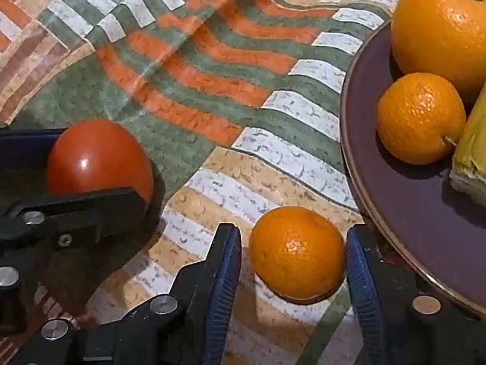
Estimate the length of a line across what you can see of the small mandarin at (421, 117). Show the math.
Physical size ≈ 3.6 cm
Edge pixels: (421, 73), (421, 165)
Apparent size = 165 - 73 = 92 px
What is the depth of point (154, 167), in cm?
17.1
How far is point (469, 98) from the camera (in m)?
0.148
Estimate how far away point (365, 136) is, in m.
0.156
